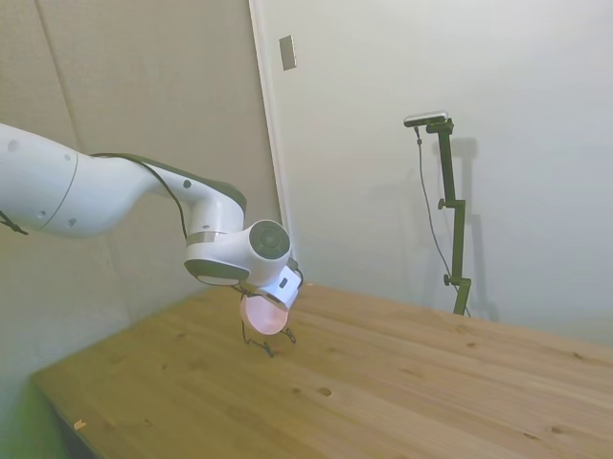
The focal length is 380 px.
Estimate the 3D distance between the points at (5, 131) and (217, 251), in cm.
30.7
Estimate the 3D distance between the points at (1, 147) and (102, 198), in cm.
11.0
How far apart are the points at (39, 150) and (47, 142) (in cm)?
2.2
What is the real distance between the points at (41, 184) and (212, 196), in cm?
26.5
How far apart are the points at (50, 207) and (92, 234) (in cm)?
6.5
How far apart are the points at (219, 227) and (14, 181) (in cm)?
28.8
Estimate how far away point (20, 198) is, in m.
0.41
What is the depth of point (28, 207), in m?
0.42
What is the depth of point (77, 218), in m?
0.45
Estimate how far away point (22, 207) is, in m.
0.42
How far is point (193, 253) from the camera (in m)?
0.61
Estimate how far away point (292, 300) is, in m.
0.77
